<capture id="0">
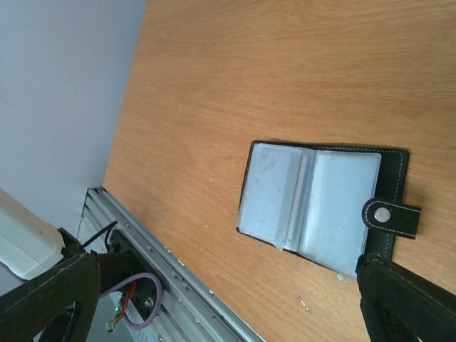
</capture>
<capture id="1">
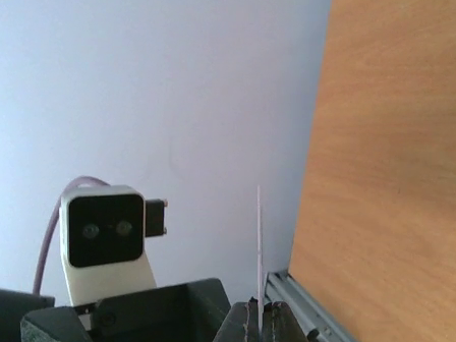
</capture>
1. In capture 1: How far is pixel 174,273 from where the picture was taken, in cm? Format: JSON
{"answer_cm": 72.2}
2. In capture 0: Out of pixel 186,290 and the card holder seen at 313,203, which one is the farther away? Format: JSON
{"answer": "pixel 186,290"}
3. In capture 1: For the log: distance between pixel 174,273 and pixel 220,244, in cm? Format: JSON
{"answer_cm": 9.7}
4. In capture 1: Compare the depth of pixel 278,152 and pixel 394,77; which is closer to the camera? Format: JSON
{"answer": "pixel 394,77"}
